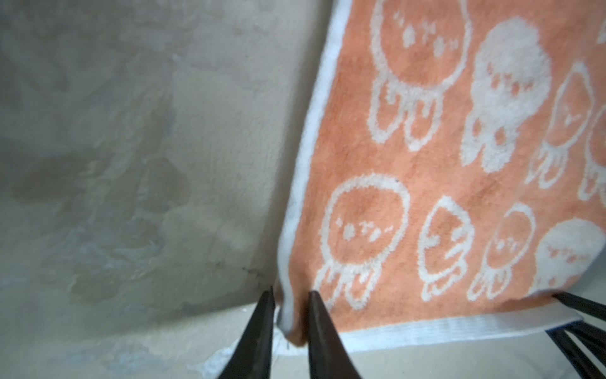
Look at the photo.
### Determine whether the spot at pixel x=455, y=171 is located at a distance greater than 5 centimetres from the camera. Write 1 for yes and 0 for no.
1

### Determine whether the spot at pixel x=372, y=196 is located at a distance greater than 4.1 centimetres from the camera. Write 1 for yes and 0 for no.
1

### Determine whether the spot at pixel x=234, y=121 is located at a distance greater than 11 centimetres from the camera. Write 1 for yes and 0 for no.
0

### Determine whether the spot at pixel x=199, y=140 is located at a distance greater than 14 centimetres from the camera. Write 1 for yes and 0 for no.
0

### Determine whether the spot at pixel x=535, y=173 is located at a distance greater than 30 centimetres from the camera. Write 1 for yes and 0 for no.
0

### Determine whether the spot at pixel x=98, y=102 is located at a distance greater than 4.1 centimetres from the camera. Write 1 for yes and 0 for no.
1

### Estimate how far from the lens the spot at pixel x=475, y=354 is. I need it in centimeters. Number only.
16.7

